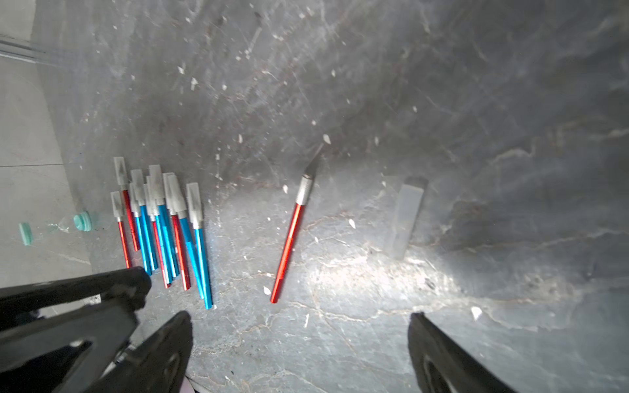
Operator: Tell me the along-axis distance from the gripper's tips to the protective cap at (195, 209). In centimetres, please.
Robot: 14.8 cm forward.
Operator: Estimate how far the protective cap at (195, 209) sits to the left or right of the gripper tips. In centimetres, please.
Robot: I'd say 12.0 cm to the left.
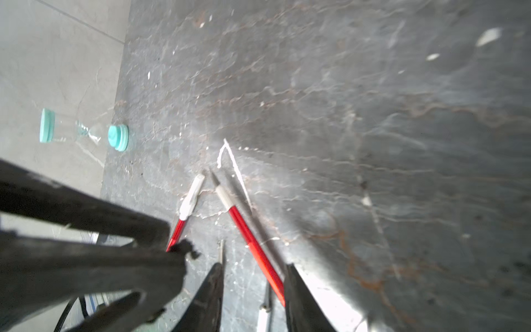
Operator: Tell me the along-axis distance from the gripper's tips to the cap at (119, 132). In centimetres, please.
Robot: 23.5 cm forward.
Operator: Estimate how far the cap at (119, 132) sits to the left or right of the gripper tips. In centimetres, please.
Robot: I'd say 22.9 cm to the left.
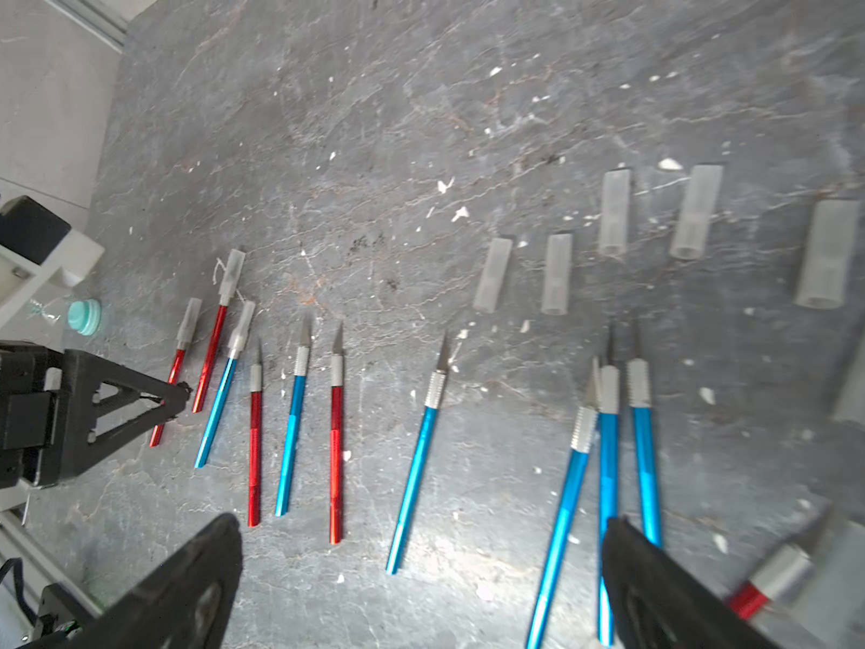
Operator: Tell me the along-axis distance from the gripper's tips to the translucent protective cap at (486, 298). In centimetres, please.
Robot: 13.0 cm forward.
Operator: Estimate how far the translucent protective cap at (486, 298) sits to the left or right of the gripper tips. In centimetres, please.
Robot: I'd say 3.3 cm to the right.
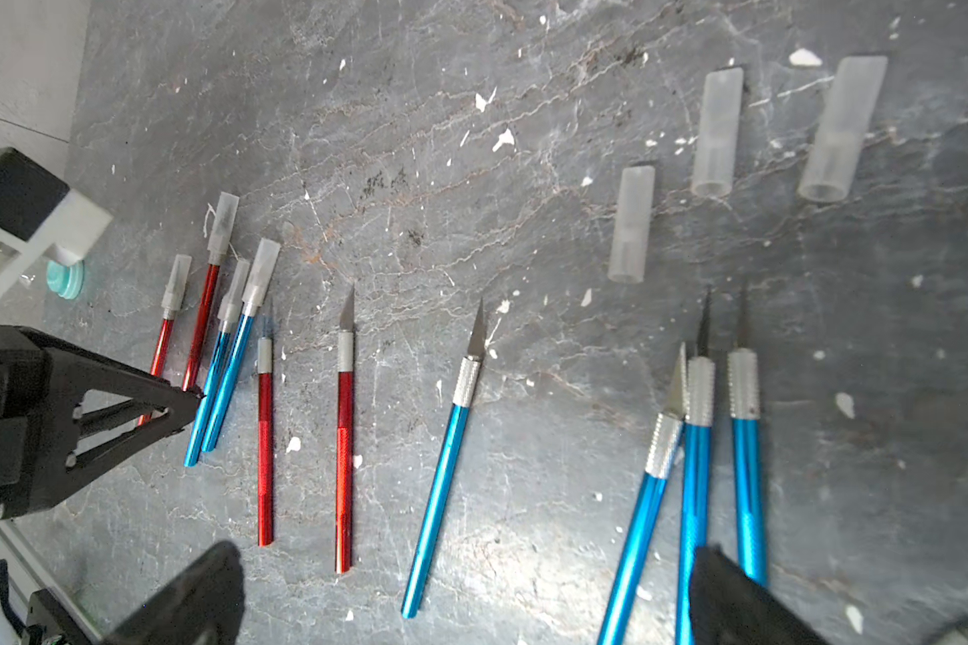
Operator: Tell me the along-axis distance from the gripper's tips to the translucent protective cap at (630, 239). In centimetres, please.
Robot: 9.5 cm forward.
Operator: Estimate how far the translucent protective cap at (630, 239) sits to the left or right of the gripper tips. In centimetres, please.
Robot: I'd say 5.7 cm to the right.
